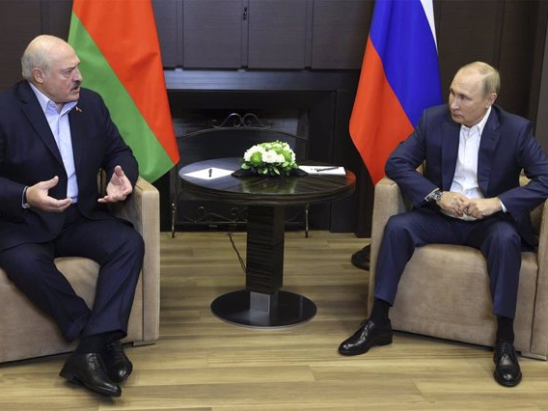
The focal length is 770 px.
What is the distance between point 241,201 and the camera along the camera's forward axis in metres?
2.96

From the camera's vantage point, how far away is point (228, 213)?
4781mm

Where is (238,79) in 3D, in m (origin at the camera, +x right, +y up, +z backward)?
(-0.20, 0.72, -4.42)

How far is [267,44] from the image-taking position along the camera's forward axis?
436 centimetres

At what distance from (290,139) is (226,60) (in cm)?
66

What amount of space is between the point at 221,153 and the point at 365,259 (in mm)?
1137

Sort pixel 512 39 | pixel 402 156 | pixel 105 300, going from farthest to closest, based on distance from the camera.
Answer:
pixel 512 39, pixel 402 156, pixel 105 300

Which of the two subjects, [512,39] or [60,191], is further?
[512,39]

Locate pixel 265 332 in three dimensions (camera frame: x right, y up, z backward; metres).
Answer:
(-0.03, -0.53, -3.21)

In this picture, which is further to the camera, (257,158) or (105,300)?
(257,158)

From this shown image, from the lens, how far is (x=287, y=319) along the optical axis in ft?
10.9

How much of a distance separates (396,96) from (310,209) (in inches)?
47.8

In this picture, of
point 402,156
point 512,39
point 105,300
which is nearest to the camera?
point 105,300

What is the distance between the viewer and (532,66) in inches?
178

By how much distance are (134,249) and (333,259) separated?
5.50 feet

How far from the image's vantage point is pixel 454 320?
3067 mm

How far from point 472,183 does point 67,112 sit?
64.0 inches

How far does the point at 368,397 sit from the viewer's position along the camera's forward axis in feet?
8.71

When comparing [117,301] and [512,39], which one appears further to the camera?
[512,39]

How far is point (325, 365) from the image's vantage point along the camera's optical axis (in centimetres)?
291

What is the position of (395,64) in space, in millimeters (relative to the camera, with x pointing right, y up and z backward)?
(588, 687, -3777)

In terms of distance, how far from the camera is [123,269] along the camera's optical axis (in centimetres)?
276

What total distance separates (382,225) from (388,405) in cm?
78
